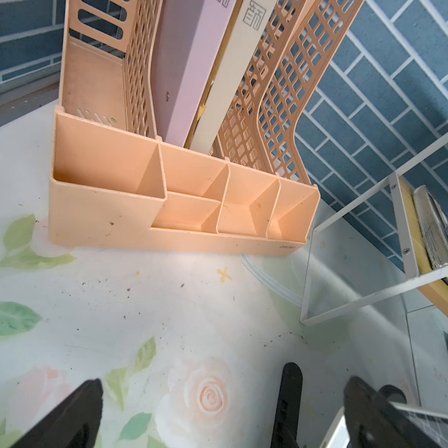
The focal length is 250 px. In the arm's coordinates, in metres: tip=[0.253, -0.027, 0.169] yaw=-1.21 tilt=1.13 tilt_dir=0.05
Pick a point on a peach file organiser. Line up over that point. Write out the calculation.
Peach file organiser: at (186, 207)
Going straight down, the gripper lands at: (116, 396)
Offset right in the picture ≈ 0.027 m
Offset up in the picture ≈ 0.170 m
Picture right, in the arm's axes = (cos(yaw), sin(yaw)) = (cos(-1.21), sin(-1.21)) = (0.353, -0.936)
Picture up, in the arm's axes = (-sin(yaw), cos(yaw)) = (0.936, 0.353)
Move = offset right * picture right + offset up * picture up = 0.027 * (0.353, -0.936) + 0.170 * (0.936, 0.353) = (0.169, 0.035) m
Target = tip + move = (0.253, -0.027) + (0.169, 0.035) = (0.422, 0.008) m
Length of the move = sqrt(0.169^2 + 0.035^2) = 0.173 m
Lined up before the move (within 0.02 m)? 0.173 >= 0.02, so no
